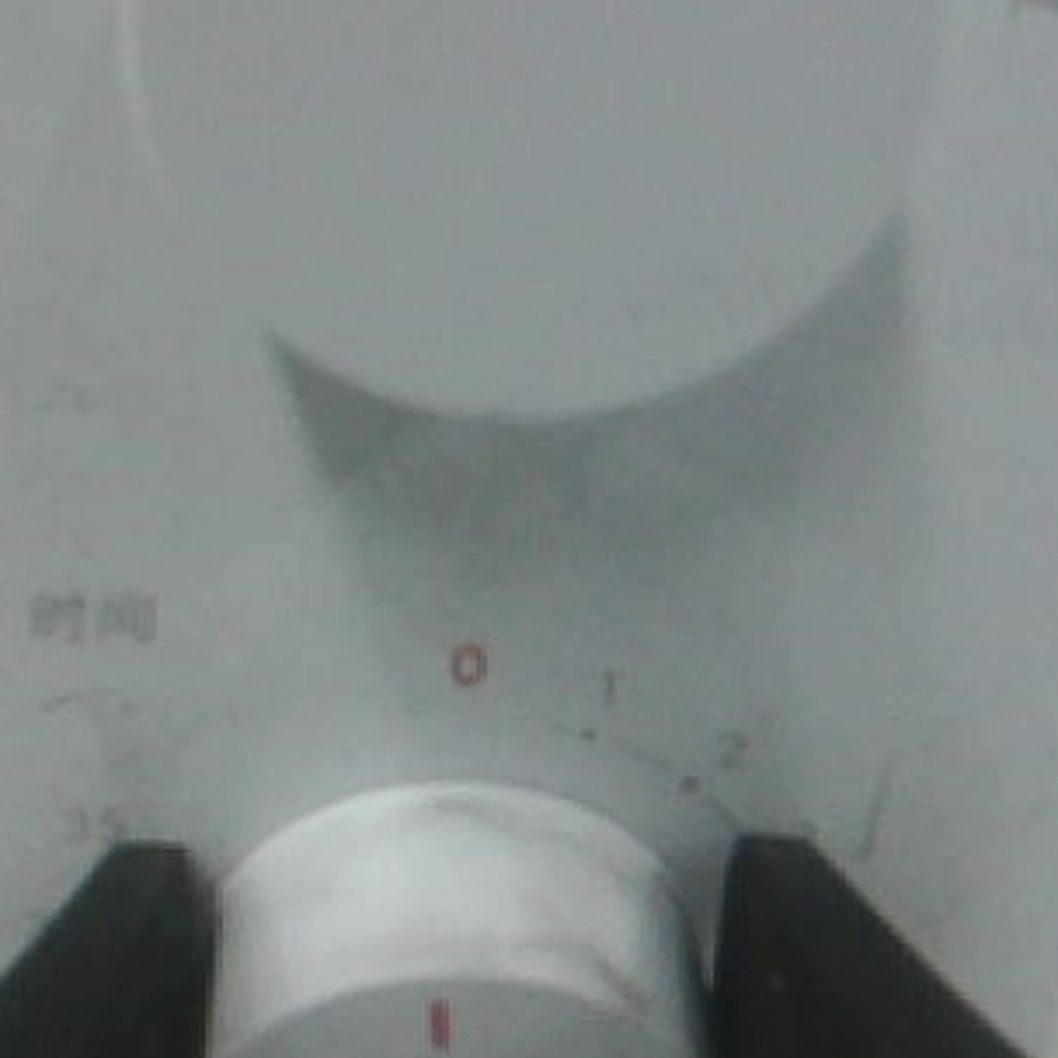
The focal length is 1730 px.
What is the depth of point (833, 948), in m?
0.101
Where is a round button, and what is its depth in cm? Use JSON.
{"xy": [530, 74], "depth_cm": 7.7}
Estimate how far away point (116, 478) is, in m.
0.106
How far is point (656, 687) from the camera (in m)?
0.115
